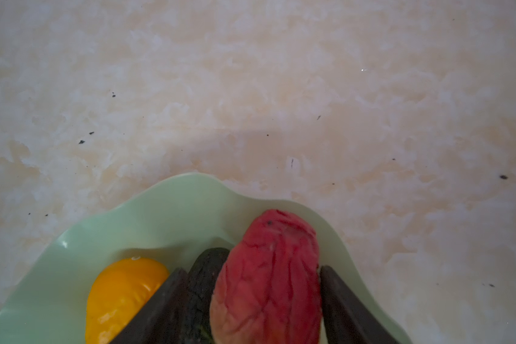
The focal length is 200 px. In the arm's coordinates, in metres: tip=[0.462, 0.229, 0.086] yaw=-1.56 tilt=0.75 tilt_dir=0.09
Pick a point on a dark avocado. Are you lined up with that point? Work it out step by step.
Dark avocado: pixel (205, 272)
Spot straight below the gripper: (248, 278)
Error right in the image ≈ -0.028 m
Error up in the image ≈ -0.004 m
Image right, in the arm's axes = (cos(yaw), sin(yaw)) = (cos(-1.56), sin(-1.56)) = (0.011, -1.000)
Image up, in the arm's axes = (-sin(yaw), cos(yaw)) = (1.000, 0.011)
Move = error right × image right + error up × image up = -0.028 × (0.011, -1.000) + (-0.004) × (1.000, 0.011) = (-0.004, 0.028) m
Target = tip + move = (0.462, 0.229) + (-0.004, 0.028) = (0.458, 0.257) m
Length of the move = √((-0.004)² + 0.028²) = 0.028 m
Lined up (within 0.02 m)? 0.028 ≥ 0.02, so no
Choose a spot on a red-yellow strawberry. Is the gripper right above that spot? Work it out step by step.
Red-yellow strawberry: pixel (271, 272)
Spot straight below the gripper: (248, 278)
Error right in the image ≈ 0.011 m
Error up in the image ≈ 0.005 m
Image right, in the arm's axes = (cos(yaw), sin(yaw)) = (cos(-1.56), sin(-1.56)) = (0.011, -1.000)
Image up, in the arm's axes = (-sin(yaw), cos(yaw)) = (1.000, 0.011)
Move = error right × image right + error up × image up = 0.011 × (0.011, -1.000) + 0.005 × (1.000, 0.011) = (0.005, -0.011) m
Target = tip + move = (0.462, 0.229) + (0.005, -0.011) = (0.467, 0.218) m
Length of the move = √(0.005² + (-0.011)²) = 0.012 m
Lined up (within 0.02 m)? 0.012 < 0.02, so yes
